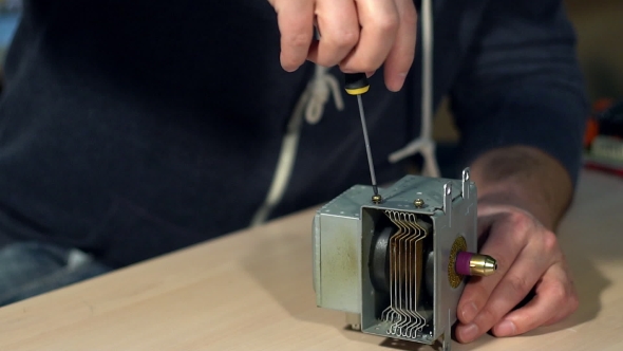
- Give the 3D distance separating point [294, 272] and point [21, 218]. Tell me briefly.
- Roughly 28.2 centimetres in a straight line.
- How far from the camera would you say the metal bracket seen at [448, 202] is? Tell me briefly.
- Maybe 70.8 centimetres.
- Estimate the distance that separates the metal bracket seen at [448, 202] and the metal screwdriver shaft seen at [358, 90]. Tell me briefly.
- Somewhere around 9.8 centimetres.
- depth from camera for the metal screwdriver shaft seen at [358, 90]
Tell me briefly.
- The metal screwdriver shaft seen at [358, 90] sits about 75.4 centimetres away.
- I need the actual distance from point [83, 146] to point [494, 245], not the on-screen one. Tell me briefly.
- Estimated: 37.7 centimetres.
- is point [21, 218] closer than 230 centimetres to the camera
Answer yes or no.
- yes
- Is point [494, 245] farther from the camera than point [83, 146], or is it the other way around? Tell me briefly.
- Probably point [83, 146].
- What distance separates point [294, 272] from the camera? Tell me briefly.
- Point [294, 272] sits about 87.1 centimetres away.
